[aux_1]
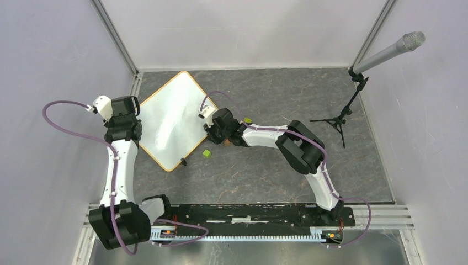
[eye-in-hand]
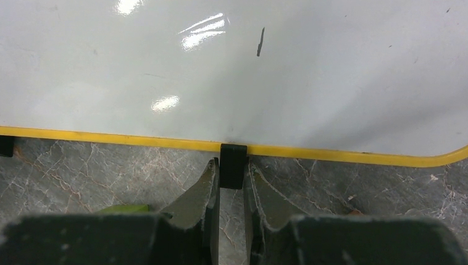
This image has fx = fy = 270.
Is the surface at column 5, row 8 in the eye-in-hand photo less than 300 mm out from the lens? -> Yes
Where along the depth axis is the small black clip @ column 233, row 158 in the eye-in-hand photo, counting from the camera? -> 141 mm
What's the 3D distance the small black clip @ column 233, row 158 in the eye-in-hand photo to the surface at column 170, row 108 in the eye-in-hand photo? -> 48 mm
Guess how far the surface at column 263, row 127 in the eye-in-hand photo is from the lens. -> 153 mm
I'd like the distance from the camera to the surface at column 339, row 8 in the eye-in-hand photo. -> 134 mm
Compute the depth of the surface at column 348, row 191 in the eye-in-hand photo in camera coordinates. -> 157 mm
